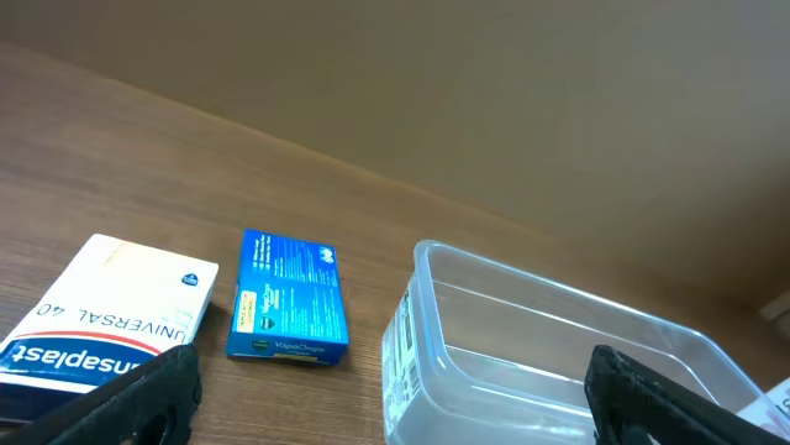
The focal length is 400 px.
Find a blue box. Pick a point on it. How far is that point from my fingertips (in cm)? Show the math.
Where the fingertips would meet: pixel (393, 365), depth ≈ 9.5 cm
Blue box: pixel (289, 314), depth ≈ 28.4 cm
Ahead = object depth − fingertip depth = 28.4 − 9.5 = 18.9 cm
Right of the fingertips ≈ -7.5 cm
Down from the fingertips ≈ 3.1 cm
Straight-line distance = √(ahead² + right² + down²) = √(18.9² + (-7.5)² + 3.1²) = 20.6 cm
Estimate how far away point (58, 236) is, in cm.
29.5
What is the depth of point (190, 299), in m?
0.24
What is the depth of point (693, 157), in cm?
66.1
